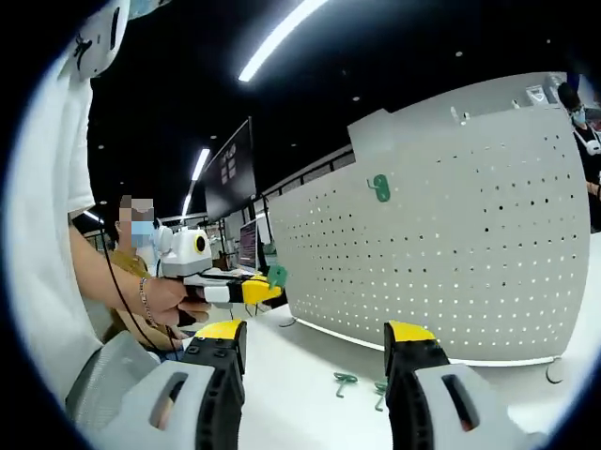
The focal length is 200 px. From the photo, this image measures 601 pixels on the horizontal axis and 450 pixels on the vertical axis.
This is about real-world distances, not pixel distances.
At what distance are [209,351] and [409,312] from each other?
31.6 centimetres

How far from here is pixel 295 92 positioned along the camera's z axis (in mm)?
2103

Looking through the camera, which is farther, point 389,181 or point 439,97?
point 439,97

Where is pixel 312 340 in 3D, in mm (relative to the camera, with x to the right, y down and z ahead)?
(2, 272, 437)

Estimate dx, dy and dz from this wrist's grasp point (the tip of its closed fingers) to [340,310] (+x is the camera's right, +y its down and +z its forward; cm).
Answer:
(5.4, 12.5, 28.9)

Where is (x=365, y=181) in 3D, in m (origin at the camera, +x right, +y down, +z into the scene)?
(0.092, -0.084, 0.323)

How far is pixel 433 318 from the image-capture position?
25.5cm

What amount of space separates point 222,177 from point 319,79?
195.4cm

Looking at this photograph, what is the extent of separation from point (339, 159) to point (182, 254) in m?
4.015

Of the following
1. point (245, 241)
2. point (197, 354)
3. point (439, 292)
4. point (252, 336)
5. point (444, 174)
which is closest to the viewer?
point (197, 354)

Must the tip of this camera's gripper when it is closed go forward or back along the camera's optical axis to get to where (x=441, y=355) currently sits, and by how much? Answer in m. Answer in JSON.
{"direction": "back", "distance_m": 0.073}

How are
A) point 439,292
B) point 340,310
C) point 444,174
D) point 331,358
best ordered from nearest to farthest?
point 444,174 < point 439,292 < point 331,358 < point 340,310

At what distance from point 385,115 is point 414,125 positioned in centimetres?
45.9

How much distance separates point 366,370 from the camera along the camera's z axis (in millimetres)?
286

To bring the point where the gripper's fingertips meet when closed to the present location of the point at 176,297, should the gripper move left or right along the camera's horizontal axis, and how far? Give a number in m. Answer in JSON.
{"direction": "left", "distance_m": 0.198}

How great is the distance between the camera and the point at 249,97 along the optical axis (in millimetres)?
2014

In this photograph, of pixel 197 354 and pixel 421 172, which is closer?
pixel 197 354

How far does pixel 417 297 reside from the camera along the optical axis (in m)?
0.277

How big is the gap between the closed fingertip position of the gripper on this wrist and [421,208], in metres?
0.216

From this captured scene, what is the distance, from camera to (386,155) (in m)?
0.284

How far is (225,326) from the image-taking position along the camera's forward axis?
0.321 feet

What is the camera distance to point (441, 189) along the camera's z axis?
9.00 inches

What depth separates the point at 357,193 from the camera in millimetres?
341

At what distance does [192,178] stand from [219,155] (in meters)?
3.369

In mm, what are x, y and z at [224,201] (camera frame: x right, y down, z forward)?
(-422, -145, 897)

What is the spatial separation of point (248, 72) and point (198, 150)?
192.2 cm

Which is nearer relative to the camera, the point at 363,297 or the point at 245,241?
the point at 363,297
